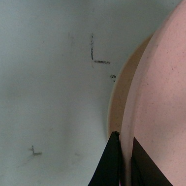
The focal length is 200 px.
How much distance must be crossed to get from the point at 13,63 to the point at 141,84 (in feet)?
0.415

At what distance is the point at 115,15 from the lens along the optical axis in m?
0.197

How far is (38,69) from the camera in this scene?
17.8 cm

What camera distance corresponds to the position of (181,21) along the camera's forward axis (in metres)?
0.127

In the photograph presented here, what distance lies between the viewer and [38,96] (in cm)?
17.6

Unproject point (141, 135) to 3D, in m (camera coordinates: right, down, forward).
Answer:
(0.030, 0.027, 0.122)

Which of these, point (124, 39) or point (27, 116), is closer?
point (27, 116)

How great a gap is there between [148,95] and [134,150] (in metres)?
0.050

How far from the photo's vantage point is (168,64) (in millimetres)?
130

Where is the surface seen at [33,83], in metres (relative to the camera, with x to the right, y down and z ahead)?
(-0.053, -0.009, 0.176)

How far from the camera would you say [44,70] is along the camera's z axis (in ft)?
0.585

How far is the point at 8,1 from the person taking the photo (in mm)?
179

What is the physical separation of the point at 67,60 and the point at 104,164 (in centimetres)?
12.6

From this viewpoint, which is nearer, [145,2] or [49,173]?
[49,173]

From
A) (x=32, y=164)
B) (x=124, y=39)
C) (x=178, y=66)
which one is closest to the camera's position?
(x=178, y=66)

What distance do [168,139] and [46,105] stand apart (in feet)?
0.343

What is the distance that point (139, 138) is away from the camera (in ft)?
0.398

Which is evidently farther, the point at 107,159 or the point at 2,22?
the point at 2,22

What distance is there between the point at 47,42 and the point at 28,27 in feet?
0.069

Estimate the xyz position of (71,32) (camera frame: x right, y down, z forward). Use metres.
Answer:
(-0.021, -0.057, 0.187)

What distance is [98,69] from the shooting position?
7.39 inches

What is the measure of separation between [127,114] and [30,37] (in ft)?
0.426

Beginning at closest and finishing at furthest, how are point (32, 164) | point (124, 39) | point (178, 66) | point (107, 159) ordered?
point (107, 159), point (178, 66), point (32, 164), point (124, 39)
